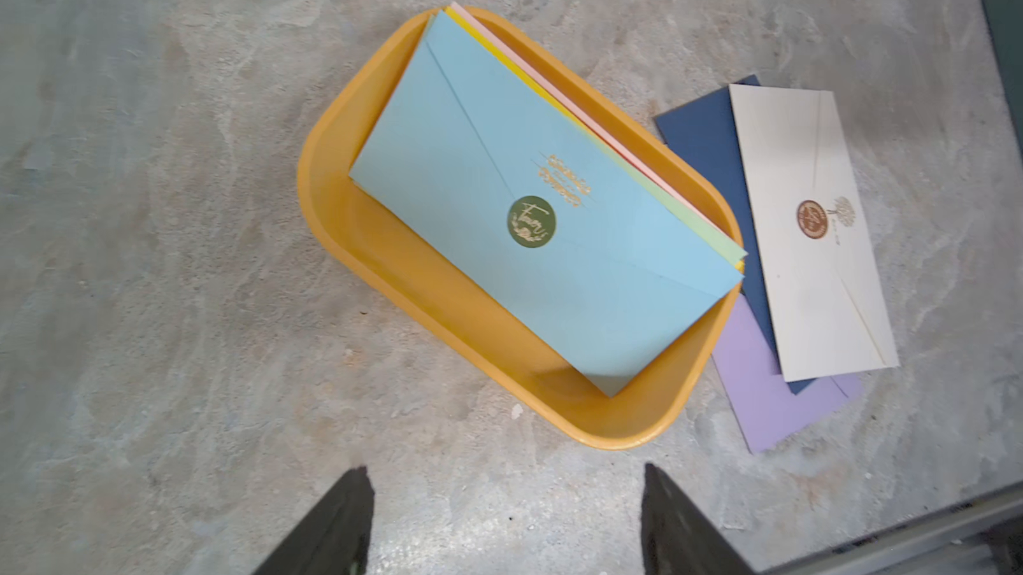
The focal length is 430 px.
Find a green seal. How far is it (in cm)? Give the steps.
Location: (531, 213)
Edges: (531, 195), (531, 248)
Size in the image = 248 - 195 = 53 px
True size ~ 3.0 cm
Depth = focal length * true size / size in the image = 430 * 3.0 / 53 = 24.3 cm
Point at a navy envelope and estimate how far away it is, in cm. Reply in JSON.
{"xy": [697, 128], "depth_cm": 33.7}
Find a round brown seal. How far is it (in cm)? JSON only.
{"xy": [811, 216], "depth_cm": 34.4}
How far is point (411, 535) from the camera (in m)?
0.255
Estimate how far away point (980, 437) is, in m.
0.338
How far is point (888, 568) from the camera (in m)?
0.304
